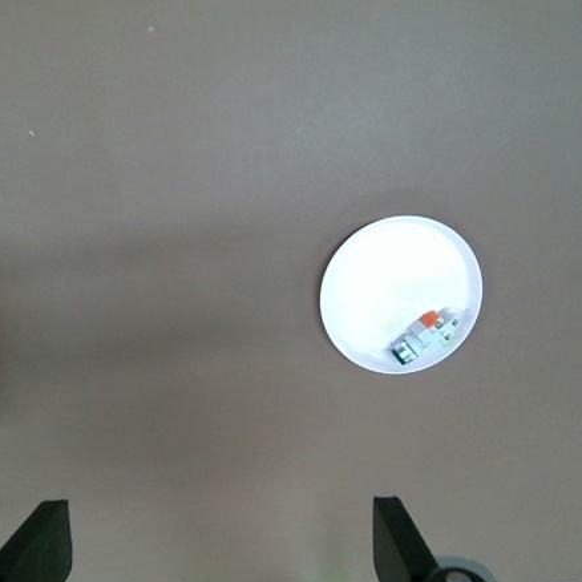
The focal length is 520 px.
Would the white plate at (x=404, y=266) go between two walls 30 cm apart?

Yes.

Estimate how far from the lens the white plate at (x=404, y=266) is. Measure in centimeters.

Depth: 58.9 cm.

